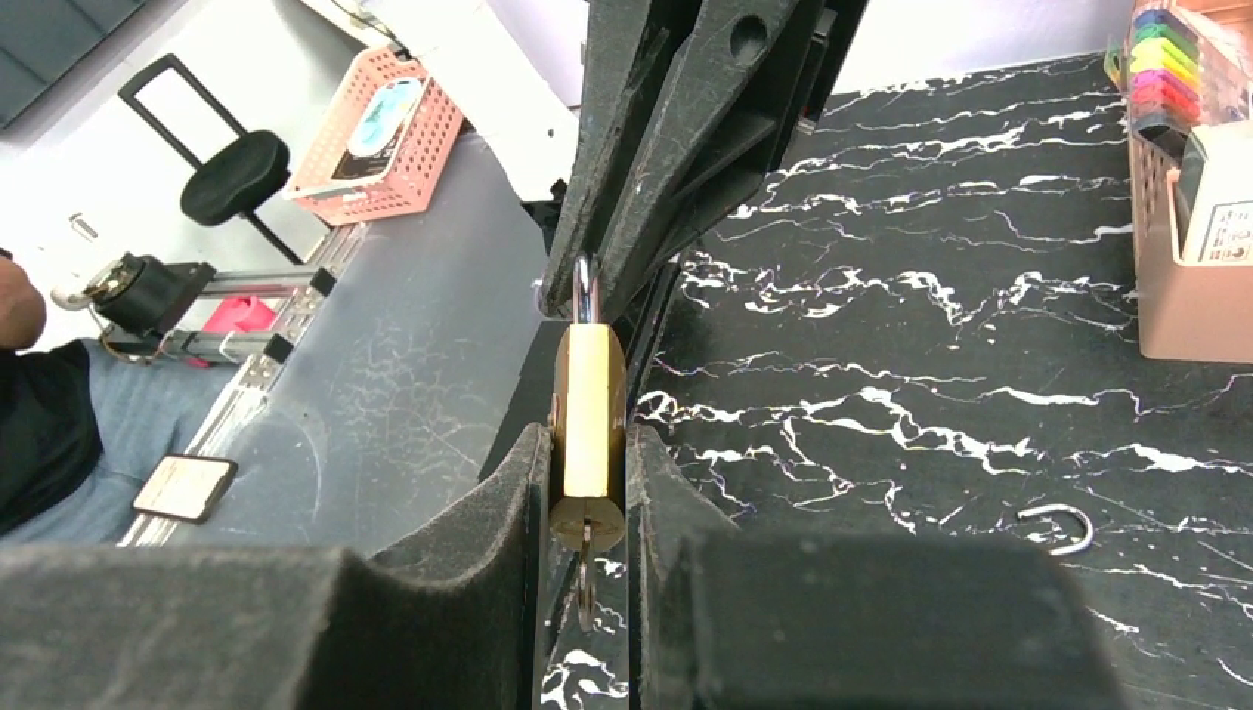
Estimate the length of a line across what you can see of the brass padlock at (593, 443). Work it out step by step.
Physical size: about 1.4 cm
Endpoints: (554, 443), (624, 443)
Size in the image = 624 - 554 = 70 px
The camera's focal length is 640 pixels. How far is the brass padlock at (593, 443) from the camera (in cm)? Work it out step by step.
Distance from the camera = focal length * physical size / size in the image = 640 * 1.4 / 70 = 12.8 cm
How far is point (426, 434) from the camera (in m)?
0.618
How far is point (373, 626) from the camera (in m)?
0.047
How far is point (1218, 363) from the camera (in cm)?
37.6
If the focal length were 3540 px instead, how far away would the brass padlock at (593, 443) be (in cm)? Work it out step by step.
Distance from the camera = focal length * physical size / size in the image = 3540 * 1.4 / 70 = 70.8 cm
